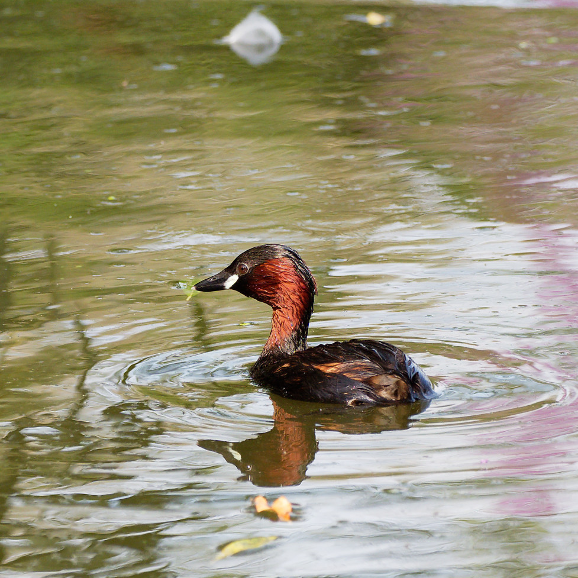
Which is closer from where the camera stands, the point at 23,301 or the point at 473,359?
the point at 473,359

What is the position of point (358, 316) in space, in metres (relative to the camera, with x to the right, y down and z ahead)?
(0.42, 0.17, 12.92)

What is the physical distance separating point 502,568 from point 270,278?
485 cm

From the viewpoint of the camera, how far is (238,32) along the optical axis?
3259cm

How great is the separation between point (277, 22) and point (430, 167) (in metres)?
15.7

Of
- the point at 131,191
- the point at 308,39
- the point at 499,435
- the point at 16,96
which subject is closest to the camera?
the point at 499,435

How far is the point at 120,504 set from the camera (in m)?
8.70

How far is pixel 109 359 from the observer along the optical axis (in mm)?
11959

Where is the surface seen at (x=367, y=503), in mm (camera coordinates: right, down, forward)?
(307, 843, 8447)

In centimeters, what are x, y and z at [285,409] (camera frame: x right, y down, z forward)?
(-2, 61, 1086)

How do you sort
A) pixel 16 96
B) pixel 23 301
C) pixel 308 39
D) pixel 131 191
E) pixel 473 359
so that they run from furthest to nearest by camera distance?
pixel 308 39 → pixel 16 96 → pixel 131 191 → pixel 23 301 → pixel 473 359

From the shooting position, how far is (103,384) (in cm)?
1127

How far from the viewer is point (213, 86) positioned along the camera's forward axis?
2714 cm

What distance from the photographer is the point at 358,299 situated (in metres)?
13.5

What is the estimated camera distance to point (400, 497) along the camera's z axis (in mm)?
8526

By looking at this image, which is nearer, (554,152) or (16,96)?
(554,152)

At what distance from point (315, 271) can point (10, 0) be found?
88.5 ft

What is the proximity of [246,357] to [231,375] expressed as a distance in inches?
22.3

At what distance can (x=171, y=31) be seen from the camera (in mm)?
34741

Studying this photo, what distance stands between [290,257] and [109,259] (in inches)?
144

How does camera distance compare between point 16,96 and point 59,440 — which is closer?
point 59,440

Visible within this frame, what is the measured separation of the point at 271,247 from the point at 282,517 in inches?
158

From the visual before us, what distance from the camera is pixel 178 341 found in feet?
40.9
